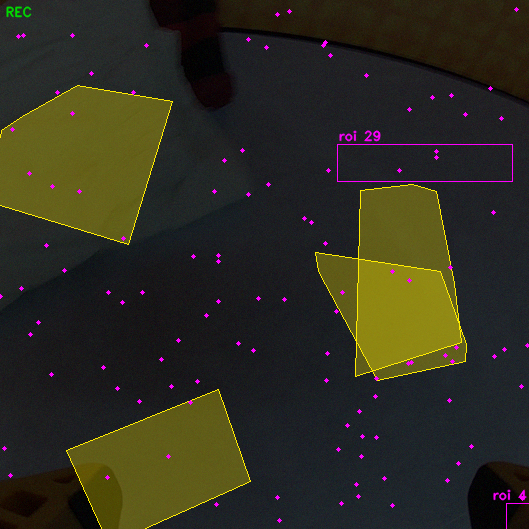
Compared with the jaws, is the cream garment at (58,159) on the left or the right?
left
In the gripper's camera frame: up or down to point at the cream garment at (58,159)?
up
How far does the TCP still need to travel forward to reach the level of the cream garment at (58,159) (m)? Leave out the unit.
0.181
